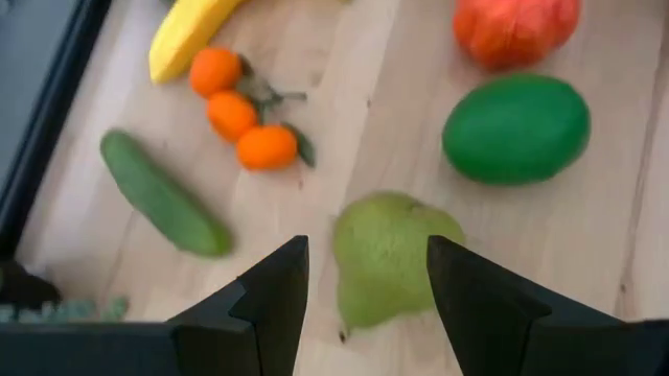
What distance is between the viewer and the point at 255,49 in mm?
300

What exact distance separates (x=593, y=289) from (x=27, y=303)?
409mm

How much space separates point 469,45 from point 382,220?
0.14m

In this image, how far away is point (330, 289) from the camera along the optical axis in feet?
0.82

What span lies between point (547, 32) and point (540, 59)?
0.02 m

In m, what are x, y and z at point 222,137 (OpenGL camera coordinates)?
(-0.090, 0.042, -0.264)

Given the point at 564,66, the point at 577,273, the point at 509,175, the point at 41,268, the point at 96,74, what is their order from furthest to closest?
the point at 96,74 > the point at 41,268 > the point at 564,66 > the point at 577,273 > the point at 509,175

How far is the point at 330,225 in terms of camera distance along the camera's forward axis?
0.26 meters

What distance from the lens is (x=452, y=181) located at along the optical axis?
9.67 inches

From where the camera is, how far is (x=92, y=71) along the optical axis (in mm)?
335

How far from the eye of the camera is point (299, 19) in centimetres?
29.6

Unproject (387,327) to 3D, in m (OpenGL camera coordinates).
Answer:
(0.035, -0.096, -0.238)

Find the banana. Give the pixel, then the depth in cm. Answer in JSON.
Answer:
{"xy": [190, 34], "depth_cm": 29.2}

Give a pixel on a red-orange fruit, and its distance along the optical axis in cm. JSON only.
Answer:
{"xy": [514, 28], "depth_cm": 20.7}

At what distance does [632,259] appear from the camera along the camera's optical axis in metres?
0.21

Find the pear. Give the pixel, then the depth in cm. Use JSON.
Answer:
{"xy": [389, 256], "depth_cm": 17.7}

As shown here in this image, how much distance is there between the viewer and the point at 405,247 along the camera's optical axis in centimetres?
17.8

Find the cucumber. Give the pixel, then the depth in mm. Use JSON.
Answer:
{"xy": [163, 193], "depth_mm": 258}

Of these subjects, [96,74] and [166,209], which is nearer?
[166,209]

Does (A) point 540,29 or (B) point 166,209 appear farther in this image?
(B) point 166,209

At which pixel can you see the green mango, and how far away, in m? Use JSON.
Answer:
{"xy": [517, 128], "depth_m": 0.185}

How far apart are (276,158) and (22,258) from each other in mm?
276
